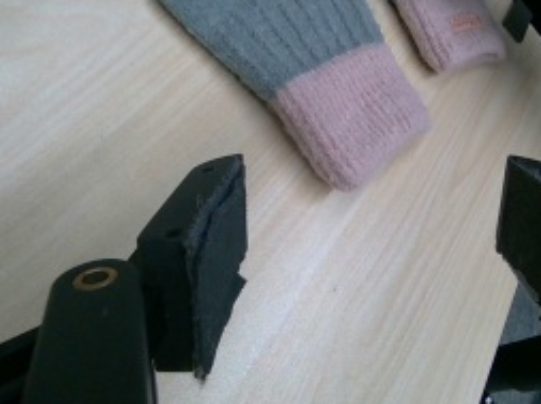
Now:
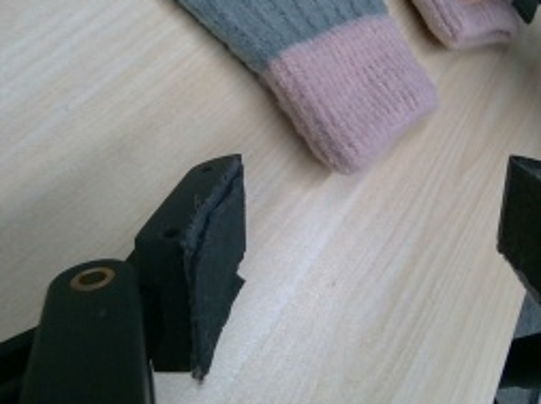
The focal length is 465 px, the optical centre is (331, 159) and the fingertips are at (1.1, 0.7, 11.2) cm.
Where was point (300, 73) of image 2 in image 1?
[304, 101]
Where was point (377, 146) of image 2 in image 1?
[373, 165]
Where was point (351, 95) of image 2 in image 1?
[350, 119]
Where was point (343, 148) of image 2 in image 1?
[342, 168]
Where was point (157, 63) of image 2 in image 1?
[177, 94]
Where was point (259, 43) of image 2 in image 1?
[268, 75]
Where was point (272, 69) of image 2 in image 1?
[279, 98]
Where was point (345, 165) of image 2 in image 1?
[344, 183]
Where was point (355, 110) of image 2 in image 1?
[354, 133]
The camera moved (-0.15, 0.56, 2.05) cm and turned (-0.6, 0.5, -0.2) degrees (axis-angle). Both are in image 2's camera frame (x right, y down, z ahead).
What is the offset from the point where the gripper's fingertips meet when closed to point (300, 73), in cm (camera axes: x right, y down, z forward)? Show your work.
Match in image 1: (304, 101)
Lens distortion: small
Corrected for the turn = (304, 101) rotated by (0.6, -0.5, 0.2) degrees = (300, 96)
Parallax in y = 96 - 73 = 23 px
Pixels from centre = 96 - 159 = -63 px
Depth = (focal length * move down - pixels from centre * move ahead) / parallax = (465 * 0.56 - (-63) * 2.05) / 23 = (260.4 - (-129.15)) / 23 = 389.55 / 23 = 16.9 cm
Right of the camera = (x - centre x) * depth / focal length = (300 - 331) * 16.9 / 465 = -1.1 cm
Down from the camera = (y - centre y) * depth / focal length = (73 - 159) * 16.9 / 465 = -3.1 cm
Offset = (right, down, depth) - fingertips = (-1.1, -3.1, 16.9) - (1.1, 0.7, 11.2) = (-2.2, -3.8, 5.7) cm
If I closed now, would that point be between the fingertips? no
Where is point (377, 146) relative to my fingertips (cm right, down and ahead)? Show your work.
Match in image 1: (373, 165)
Lens distortion: small
Corrected for the turn = (373, 165) rotated by (0.6, -0.5, 0.2) degrees = (369, 160)
Parallax in y = 160 - 146 = 14 px
Pixels from centre = 160 - 159 = 1 px
Depth = (focal length * move down - pixels from centre * move ahead) / parallax = (465 * 0.56 - 1 * 2.05) / 14 = (260.4 - 2.05) / 14 = 258.35 / 14 = 18.5 cm
Right of the camera = (x - centre x) * depth / focal length = (377 - 331) * 18.5 / 465 = 1.8 cm
Down from the camera = (y - centre y) * depth / focal length = (146 - 159) * 18.5 / 465 = -0.5 cm
Offset = (right, down, depth) - fingertips = (1.8, -0.5, 18.5) - (1.1, 0.7, 11.2) = (0.7, -1.2, 7.3) cm
If I closed now, would that point be between the fingertips? no
